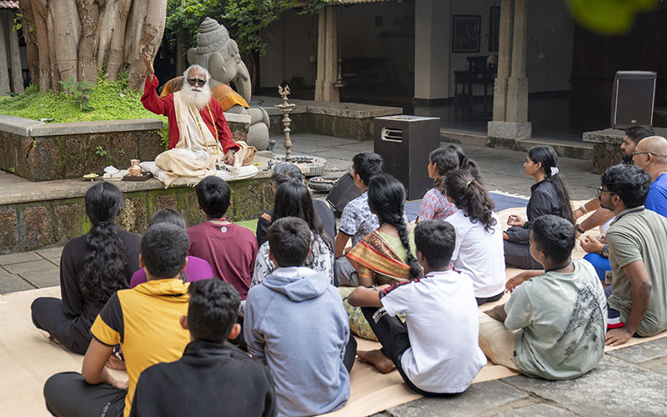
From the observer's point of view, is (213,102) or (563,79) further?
(563,79)

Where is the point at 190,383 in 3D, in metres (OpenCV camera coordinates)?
(-0.43, 0.52, 2.13)

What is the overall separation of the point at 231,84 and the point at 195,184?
502 inches

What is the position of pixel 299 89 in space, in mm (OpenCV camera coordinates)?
(-994, -3496, 20906)

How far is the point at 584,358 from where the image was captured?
347 cm

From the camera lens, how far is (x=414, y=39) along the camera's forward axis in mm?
18281

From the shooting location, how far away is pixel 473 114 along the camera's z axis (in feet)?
51.3

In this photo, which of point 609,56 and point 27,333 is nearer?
point 27,333

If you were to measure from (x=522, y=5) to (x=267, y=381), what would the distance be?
10447mm

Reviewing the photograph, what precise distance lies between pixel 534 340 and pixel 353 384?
0.91 m

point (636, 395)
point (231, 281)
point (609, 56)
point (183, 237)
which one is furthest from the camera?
point (609, 56)

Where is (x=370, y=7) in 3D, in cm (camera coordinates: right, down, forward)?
(105, -567, 2009)

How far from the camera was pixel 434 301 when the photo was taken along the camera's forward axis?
10.4 ft

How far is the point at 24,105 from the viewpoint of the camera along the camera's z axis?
816 cm

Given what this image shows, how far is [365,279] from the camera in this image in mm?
3738

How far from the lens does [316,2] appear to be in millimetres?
13922

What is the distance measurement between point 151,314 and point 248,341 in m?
0.56

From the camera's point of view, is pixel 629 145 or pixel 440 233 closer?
pixel 440 233

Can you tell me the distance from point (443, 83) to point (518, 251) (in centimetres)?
1230

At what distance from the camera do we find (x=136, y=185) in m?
6.63

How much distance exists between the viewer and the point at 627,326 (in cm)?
395

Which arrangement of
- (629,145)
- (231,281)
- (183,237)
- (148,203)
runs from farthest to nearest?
(148,203), (629,145), (231,281), (183,237)

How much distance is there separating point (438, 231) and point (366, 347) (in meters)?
1.18
